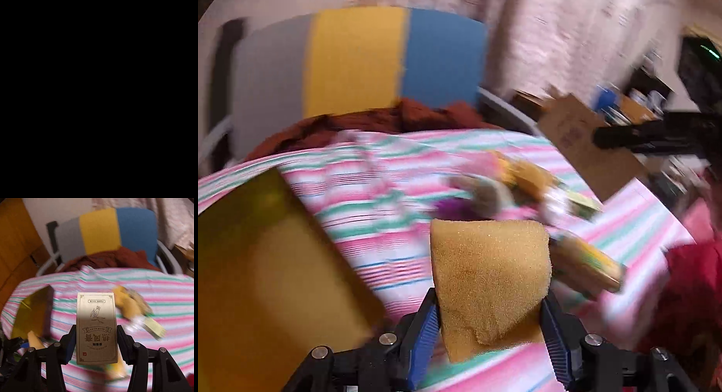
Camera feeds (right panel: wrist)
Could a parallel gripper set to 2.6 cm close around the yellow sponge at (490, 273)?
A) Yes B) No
B)
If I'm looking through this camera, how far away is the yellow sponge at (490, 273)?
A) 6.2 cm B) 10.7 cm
B)
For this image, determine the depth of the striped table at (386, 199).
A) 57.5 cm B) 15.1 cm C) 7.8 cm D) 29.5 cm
D)
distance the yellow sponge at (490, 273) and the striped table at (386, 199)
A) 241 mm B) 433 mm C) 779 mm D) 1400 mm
A)
